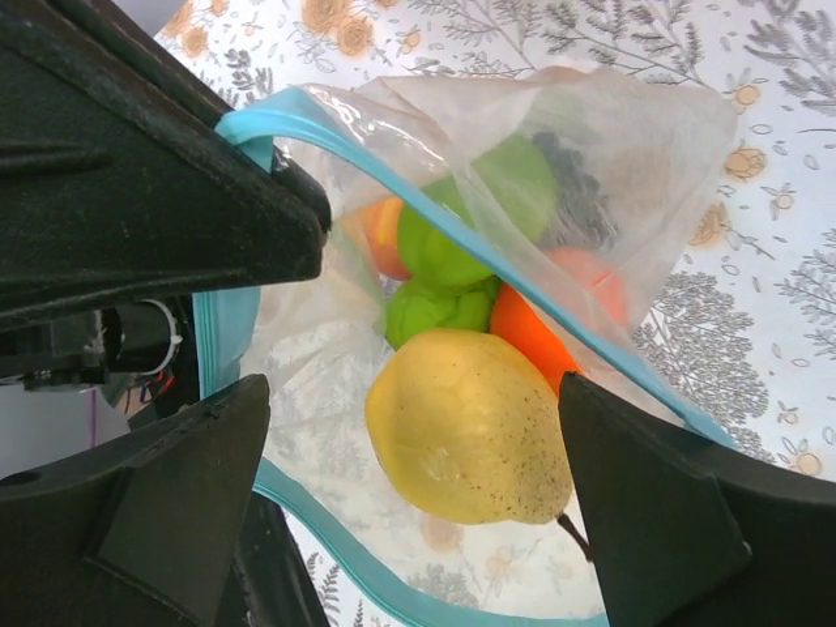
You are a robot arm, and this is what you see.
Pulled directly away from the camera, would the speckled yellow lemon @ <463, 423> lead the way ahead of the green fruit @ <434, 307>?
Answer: no
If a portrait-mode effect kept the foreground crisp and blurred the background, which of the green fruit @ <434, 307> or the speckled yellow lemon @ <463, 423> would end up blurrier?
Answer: the green fruit
